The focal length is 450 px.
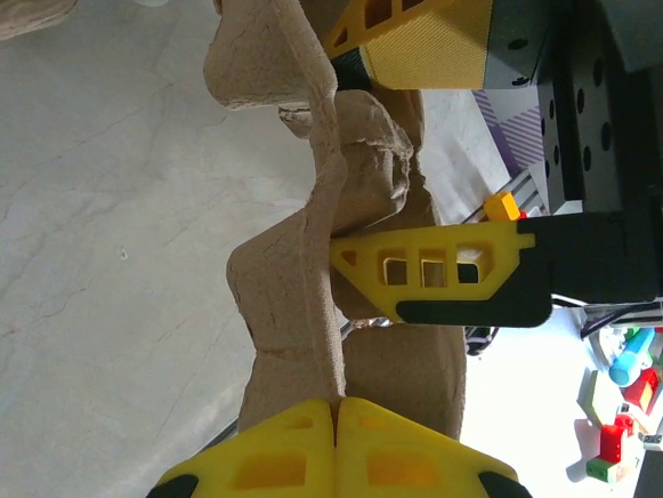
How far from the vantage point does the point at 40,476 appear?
28.8cm

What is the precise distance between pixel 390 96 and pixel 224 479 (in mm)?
136

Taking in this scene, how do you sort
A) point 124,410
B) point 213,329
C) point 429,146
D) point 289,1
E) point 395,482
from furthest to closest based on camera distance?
point 429,146
point 213,329
point 124,410
point 289,1
point 395,482

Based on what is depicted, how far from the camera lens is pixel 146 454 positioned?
1.078 ft

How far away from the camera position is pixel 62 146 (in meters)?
0.335

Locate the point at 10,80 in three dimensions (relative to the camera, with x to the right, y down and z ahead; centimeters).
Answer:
(-23.3, -12.2, 32.3)

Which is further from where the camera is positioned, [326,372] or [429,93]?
[429,93]

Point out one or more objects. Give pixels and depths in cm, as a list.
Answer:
- pulp cup carrier (304, 265): 9.1 cm

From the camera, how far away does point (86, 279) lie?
0.327 meters

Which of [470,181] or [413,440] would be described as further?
[470,181]

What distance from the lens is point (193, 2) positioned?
0.430m

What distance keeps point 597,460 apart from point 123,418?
0.721 metres

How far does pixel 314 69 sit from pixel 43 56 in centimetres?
33.9

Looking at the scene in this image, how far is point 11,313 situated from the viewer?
0.296 metres

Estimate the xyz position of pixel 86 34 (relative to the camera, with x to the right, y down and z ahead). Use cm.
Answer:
(-19.9, -17.4, 36.2)

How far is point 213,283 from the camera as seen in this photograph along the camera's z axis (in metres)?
0.388

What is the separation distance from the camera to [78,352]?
12.40 inches
